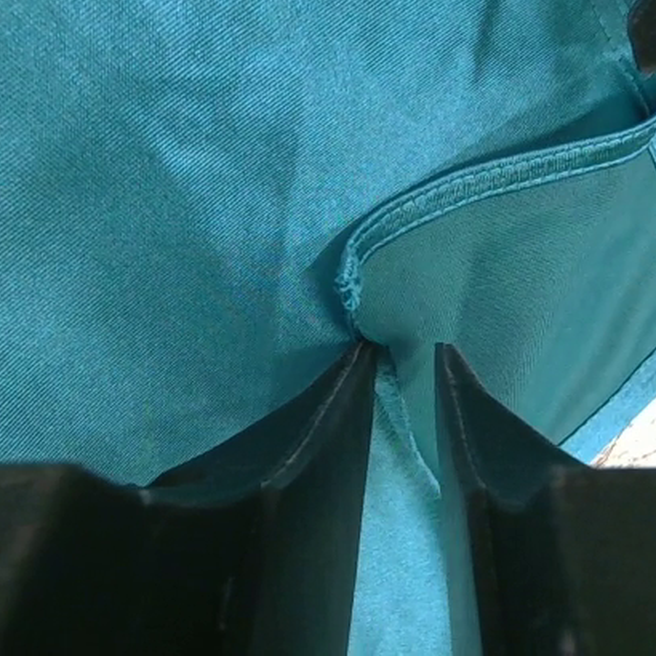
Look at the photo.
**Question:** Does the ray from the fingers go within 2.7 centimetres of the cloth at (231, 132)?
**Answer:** nope

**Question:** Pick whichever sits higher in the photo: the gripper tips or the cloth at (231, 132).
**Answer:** the cloth at (231, 132)

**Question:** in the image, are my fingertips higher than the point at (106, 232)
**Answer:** nope

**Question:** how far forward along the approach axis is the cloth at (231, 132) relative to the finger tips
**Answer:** 15 millimetres

